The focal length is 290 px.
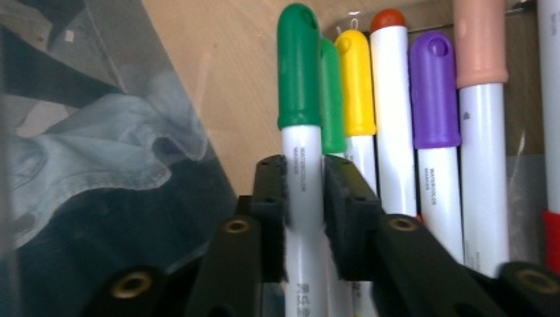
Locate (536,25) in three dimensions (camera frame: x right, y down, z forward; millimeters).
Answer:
(106, -54, 117)

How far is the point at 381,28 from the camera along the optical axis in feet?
0.395

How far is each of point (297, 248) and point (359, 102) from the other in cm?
6.6

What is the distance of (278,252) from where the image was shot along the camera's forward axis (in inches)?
2.98

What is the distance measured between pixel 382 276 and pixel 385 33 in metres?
0.097

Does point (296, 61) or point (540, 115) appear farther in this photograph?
point (540, 115)

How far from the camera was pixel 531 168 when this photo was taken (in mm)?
119

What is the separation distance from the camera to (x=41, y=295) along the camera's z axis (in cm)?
19.3

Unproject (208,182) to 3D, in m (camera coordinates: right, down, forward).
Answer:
(-0.044, 0.015, 0.179)

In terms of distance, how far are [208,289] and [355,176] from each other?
0.168 feet

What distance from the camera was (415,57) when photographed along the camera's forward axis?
0.378 ft

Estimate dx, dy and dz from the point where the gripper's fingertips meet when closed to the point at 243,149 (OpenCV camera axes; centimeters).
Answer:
(-2.9, -1.1, 5.3)

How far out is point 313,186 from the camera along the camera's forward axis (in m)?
0.093

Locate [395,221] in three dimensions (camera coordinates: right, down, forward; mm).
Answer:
(29, 16, 71)

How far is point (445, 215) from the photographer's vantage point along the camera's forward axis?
0.114 meters

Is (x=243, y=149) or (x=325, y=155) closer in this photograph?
(x=325, y=155)

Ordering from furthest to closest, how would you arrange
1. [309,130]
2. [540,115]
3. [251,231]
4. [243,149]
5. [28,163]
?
[28,163]
[243,149]
[540,115]
[309,130]
[251,231]

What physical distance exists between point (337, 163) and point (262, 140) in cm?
7.6

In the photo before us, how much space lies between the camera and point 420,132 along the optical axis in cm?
11.5

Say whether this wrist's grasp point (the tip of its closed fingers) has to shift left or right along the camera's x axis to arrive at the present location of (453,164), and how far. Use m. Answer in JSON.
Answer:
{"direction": "right", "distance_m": 0.060}

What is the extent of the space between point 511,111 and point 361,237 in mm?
100

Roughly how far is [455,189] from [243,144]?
0.349 ft

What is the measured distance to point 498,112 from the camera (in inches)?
4.25

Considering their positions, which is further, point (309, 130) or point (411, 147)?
point (411, 147)

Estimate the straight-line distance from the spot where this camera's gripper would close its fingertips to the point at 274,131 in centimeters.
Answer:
5.2

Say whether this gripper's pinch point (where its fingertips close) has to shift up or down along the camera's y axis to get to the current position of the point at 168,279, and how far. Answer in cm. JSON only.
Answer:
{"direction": "down", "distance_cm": 1.8}

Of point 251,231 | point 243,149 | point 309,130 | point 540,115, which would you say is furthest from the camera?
point 243,149
